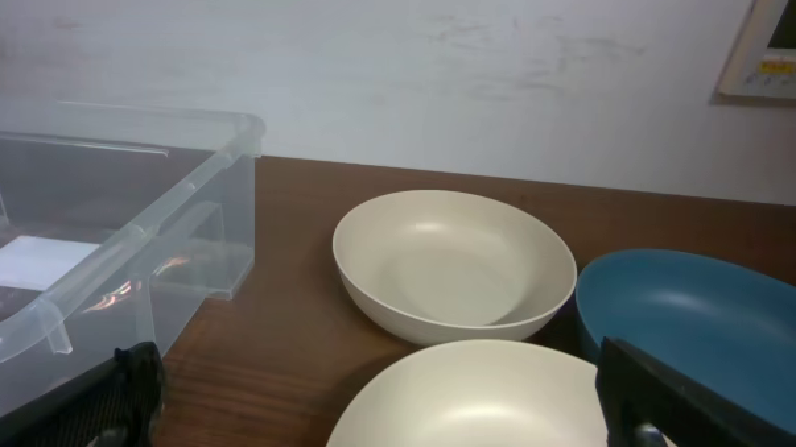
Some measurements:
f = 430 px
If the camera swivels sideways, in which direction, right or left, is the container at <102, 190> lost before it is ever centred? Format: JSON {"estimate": "right"}
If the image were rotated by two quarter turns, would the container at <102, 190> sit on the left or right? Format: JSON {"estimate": "right"}
